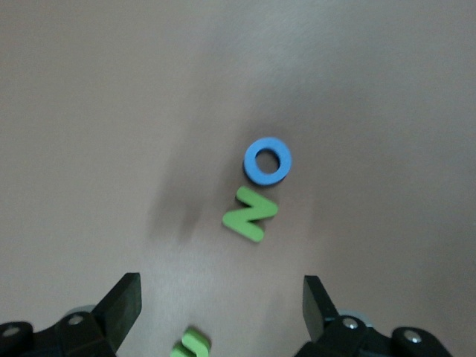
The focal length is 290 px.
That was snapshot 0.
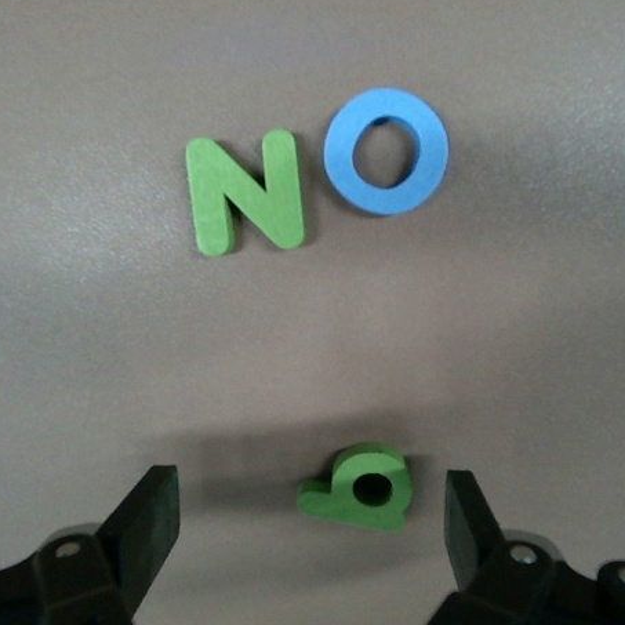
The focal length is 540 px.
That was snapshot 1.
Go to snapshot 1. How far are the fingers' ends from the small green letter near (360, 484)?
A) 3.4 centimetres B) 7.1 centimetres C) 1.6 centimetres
C) 1.6 centimetres

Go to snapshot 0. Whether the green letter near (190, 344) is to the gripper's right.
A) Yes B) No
B) No

